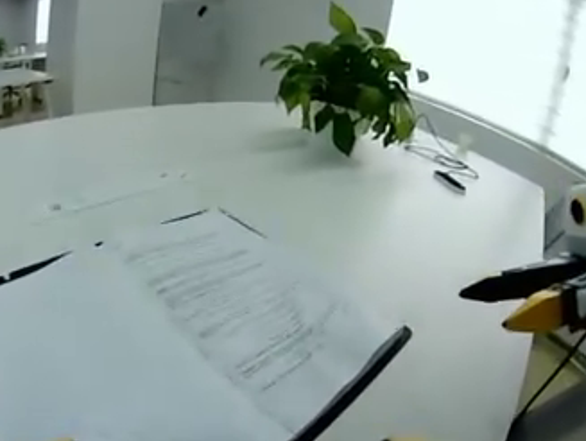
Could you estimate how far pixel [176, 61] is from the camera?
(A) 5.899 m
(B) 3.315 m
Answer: (B) 3.315 m
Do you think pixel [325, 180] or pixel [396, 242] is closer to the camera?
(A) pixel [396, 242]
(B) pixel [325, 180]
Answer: (A) pixel [396, 242]
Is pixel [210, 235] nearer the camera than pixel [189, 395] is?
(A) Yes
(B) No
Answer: (B) No
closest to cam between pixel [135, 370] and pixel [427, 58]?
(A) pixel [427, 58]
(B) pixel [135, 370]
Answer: (B) pixel [135, 370]
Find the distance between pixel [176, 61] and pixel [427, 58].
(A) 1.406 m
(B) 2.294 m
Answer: (B) 2.294 m
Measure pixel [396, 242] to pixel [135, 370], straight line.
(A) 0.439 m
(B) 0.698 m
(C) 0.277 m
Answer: (A) 0.439 m
